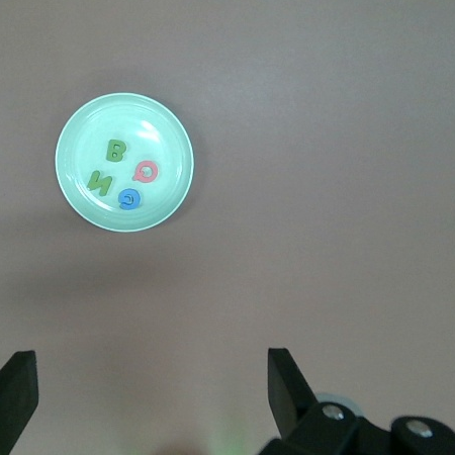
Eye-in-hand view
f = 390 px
Input: Looking down from my wrist, is the green plate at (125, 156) off to my left?
Output: Yep.
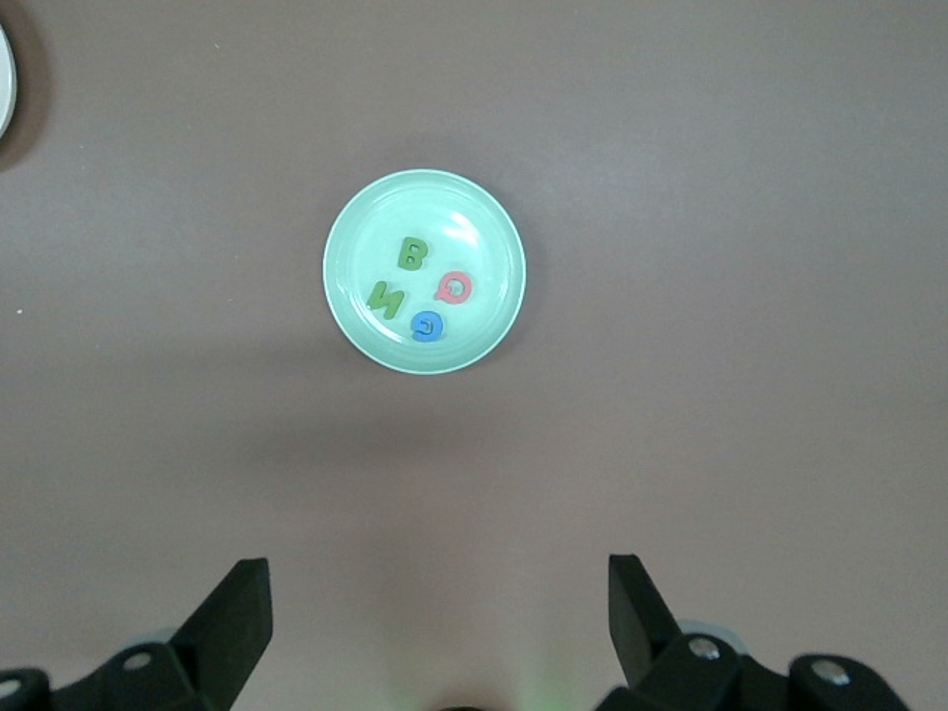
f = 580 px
Input: Looking down from my wrist, is the green plate at (422, 259) off to my left?
Output: Yep.
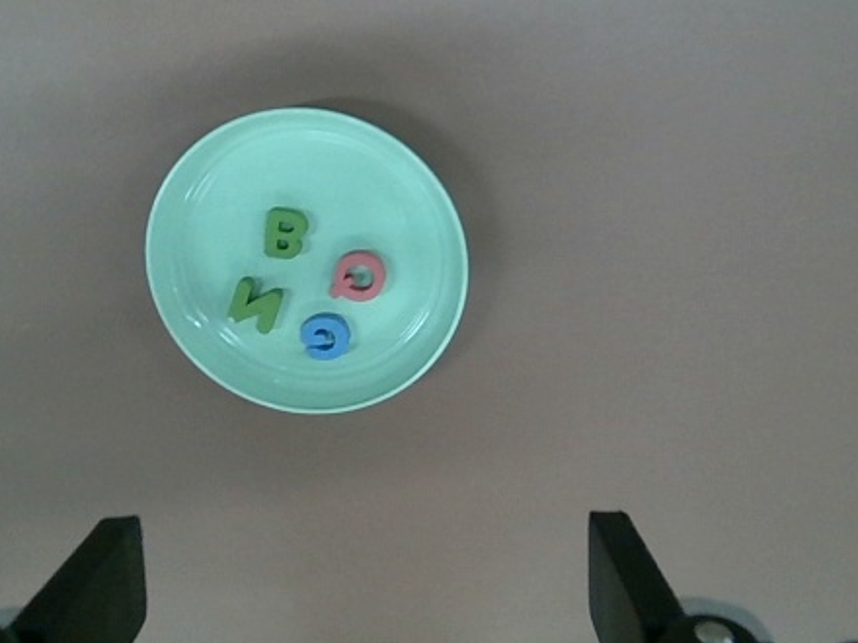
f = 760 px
Input: Looking down from my wrist, is the green plate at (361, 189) off to my left?
Output: Yep.
